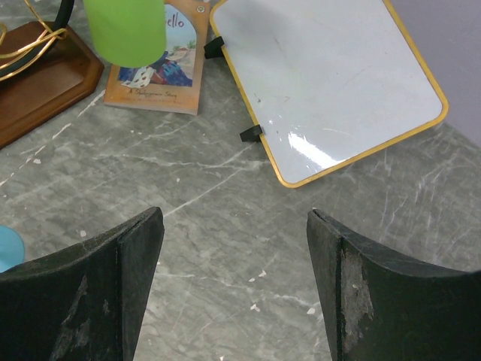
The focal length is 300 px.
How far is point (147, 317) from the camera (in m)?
0.343
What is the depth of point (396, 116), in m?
0.341
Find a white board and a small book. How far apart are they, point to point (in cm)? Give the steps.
White board: pixel (336, 84), depth ≈ 37.0 cm
Small book: pixel (166, 86), depth ≈ 42.1 cm
Difference in the image plane ≈ 22.7 cm
Depth difference = 42.1 − 37.0 = 5.1 cm
Distance = √(difference in the image plane² + depth difference²) = √(22.7² + 5.1²) = 23.3 cm
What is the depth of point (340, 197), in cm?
42.5
